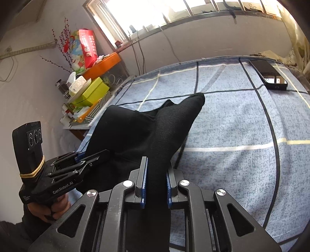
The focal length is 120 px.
Along the viewing direction, how far away is the surface at (244,128)? No need to be exact.
Looks like 0.16m.
How far away does the surface at (195,222) sit from the point where this was shot? No need to be exact.
Depth: 0.04m.
Which is nearest the camera out of the surface at (139,69) and the surface at (104,166)?
The surface at (104,166) is nearer.
What is the depth value of the surface at (75,94)? No need to be exact.
Close to 0.49m.
Depth of the surface at (240,142) from the viewer? No need to be exact.
Close to 0.15m.
Report the depth value at the surface at (107,182). No need to be exact.
About 0.16m.
distance from the surface at (139,69) to the surface at (195,222)? No need to be exact.
It's about 0.83m.
Not the pixel distance, the real one: how far is the surface at (107,182) from the surface at (75,94)? No need to be exact.
Best guess: 0.54m.
